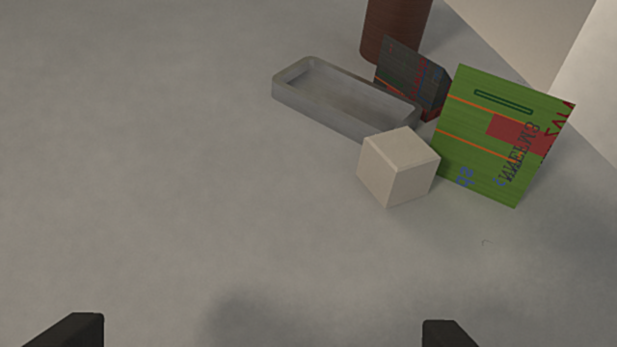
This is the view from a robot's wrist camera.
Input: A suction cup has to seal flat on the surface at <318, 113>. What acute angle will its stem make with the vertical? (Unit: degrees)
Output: 90°.
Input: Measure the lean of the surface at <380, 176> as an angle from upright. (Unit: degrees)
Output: 0°.
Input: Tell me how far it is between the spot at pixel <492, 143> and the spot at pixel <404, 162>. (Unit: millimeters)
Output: 52 millimetres.
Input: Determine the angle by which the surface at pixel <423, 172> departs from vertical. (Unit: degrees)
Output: 0°.
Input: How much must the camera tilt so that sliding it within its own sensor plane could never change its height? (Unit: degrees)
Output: 47°.
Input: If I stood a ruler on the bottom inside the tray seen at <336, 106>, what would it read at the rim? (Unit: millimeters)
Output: 8 millimetres.
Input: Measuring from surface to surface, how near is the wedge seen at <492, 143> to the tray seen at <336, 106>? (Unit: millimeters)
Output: 17 millimetres.
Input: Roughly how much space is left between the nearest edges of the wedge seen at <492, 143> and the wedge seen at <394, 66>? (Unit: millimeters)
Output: 4 millimetres.
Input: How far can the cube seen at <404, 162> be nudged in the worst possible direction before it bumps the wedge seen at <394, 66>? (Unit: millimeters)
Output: 52 millimetres.
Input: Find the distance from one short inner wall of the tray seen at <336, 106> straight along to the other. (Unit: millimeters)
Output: 87 millimetres.
